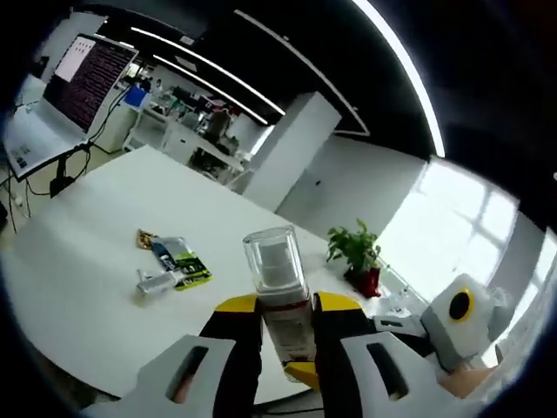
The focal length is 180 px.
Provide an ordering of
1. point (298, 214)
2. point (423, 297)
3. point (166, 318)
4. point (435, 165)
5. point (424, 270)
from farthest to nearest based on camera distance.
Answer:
1. point (298, 214)
2. point (435, 165)
3. point (424, 270)
4. point (423, 297)
5. point (166, 318)

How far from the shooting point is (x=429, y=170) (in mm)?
2112

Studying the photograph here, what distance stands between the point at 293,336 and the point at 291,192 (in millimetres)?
4203

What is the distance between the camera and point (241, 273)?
51.3 cm

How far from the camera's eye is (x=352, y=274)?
1091mm

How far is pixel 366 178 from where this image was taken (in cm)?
295.5

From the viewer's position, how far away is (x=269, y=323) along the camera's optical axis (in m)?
0.094

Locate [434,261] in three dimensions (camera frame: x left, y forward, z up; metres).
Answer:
(-1.918, 1.648, -0.668)

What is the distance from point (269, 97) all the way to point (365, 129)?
2894 millimetres

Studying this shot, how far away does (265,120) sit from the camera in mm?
5820

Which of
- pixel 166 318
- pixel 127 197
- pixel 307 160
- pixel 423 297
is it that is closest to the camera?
pixel 166 318

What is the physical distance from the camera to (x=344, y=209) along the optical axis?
10.021 ft

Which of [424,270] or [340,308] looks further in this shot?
[424,270]

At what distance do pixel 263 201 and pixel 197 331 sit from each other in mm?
3041

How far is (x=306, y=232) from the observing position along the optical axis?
5.157 ft

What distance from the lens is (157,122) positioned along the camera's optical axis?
141.4 cm

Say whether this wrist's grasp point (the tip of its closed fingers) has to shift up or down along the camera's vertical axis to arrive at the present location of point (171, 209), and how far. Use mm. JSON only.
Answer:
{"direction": "up", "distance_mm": 47}

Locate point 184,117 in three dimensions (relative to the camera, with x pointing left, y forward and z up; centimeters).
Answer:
(220.0, 333.6, 204.7)

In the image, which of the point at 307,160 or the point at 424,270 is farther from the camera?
the point at 307,160

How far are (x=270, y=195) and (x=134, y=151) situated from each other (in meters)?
2.645

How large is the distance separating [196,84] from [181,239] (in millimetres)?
6002

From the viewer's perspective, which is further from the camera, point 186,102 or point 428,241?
point 186,102

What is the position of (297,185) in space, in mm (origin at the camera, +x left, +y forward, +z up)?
(-348, 4243, 544)

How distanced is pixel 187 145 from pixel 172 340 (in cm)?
233.8

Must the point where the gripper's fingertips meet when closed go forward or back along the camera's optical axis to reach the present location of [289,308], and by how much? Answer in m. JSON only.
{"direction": "back", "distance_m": 0.035}

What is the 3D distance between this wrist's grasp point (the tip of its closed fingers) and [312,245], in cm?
124.6

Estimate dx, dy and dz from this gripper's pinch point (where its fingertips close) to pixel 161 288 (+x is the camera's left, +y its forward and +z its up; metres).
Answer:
(0.216, 0.133, -0.094)
